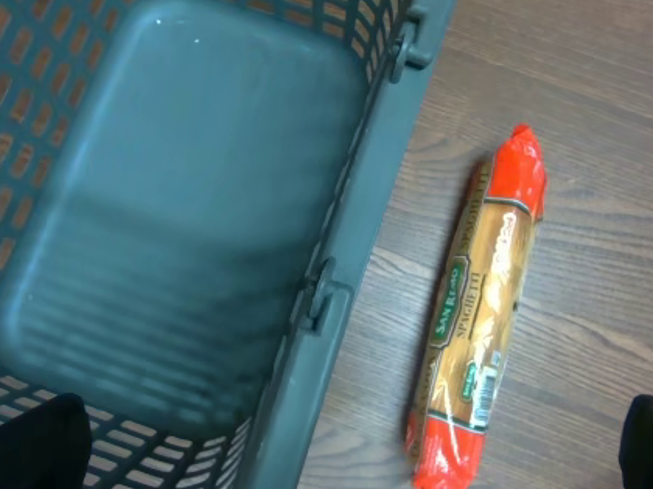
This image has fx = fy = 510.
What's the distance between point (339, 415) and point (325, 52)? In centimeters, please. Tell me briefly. approx 32.2 cm
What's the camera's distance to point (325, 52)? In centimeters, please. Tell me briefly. Maybe 45.6 cm.
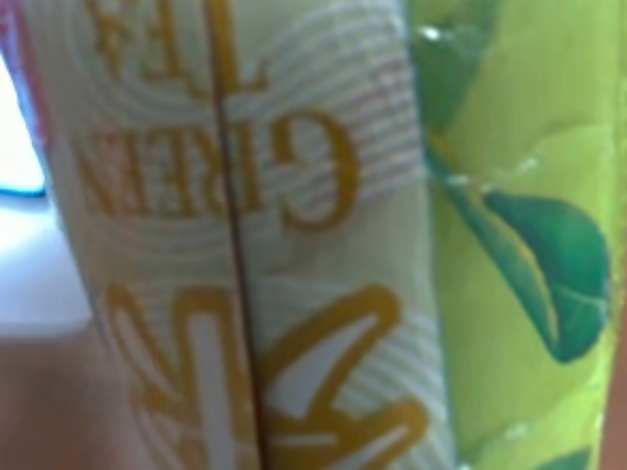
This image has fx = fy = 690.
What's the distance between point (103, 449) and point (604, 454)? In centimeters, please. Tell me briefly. approx 20.1 cm
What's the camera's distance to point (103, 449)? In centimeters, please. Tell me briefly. Maybe 22.6 cm.
